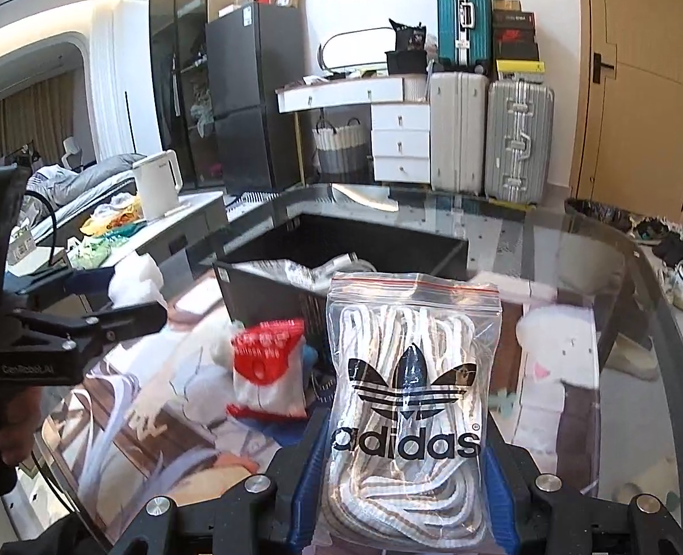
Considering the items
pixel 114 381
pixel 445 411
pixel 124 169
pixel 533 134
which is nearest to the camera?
pixel 445 411

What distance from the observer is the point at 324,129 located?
203.3 centimetres

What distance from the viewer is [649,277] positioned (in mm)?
332

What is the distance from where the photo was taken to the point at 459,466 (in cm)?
8.3

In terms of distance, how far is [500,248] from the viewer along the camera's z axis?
41.9cm

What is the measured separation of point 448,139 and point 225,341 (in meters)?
1.812

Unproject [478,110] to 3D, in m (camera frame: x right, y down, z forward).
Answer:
(0.666, -0.903, 1.581)

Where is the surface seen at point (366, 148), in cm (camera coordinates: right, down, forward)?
(13.4, -84.0, 215.4)

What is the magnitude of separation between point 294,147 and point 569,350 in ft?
8.040

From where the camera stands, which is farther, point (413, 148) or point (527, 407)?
point (413, 148)

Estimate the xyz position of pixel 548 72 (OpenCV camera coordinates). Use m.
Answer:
(1.191, -1.362, 1.630)

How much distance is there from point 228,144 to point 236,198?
426 millimetres

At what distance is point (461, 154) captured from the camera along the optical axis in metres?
1.751

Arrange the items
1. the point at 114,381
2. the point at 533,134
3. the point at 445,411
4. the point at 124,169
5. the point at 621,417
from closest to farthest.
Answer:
the point at 445,411, the point at 621,417, the point at 114,381, the point at 533,134, the point at 124,169

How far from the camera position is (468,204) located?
591mm

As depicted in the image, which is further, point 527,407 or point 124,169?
point 124,169

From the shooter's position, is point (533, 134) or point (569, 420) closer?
point (569, 420)

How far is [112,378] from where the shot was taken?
0.922 feet

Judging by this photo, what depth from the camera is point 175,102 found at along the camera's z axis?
247.7 centimetres

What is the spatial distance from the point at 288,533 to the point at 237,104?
8.545 feet

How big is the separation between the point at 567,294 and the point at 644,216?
7.505ft

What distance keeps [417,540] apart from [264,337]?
16.4 cm

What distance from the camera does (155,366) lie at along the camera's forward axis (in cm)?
29.0
